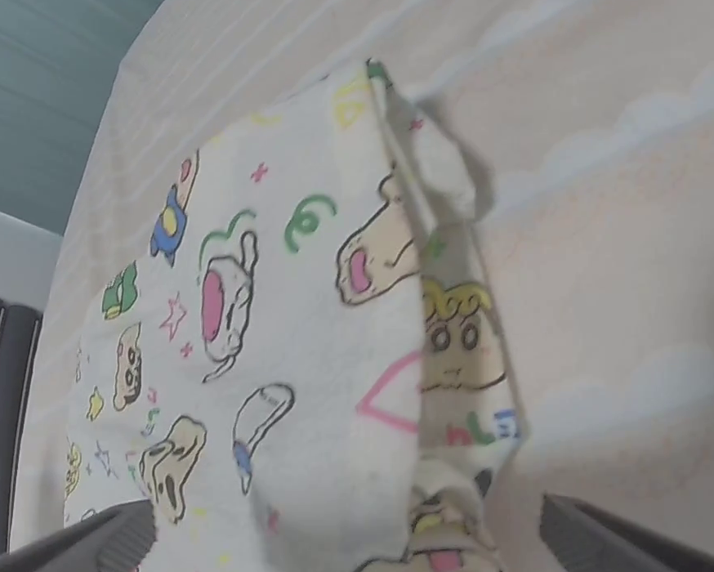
**Need depth of the spot at <13, 91> from the camera.**
129.4 centimetres.

**Can you tell how far the spot at <609, 61> is from the camera?**
13.0 centimetres.

**which is nearer, the spot at <189, 109> or the spot at <595, 388>**
The spot at <595, 388>.

**Say which is more distant from the camera: the spot at <485, 449> or the spot at <268, 370>.**
The spot at <268, 370>.

**I'd like to know the distance between the spot at <609, 61> and the spot at <189, 109>.**
40.7 centimetres.

**What's the range from the camera to the spot at <525, 560>?**
9.6 centimetres.

**What's the as-the-crow-flies distance from the spot at <595, 388> to the spot at <525, 560>?**
4.9 centimetres.

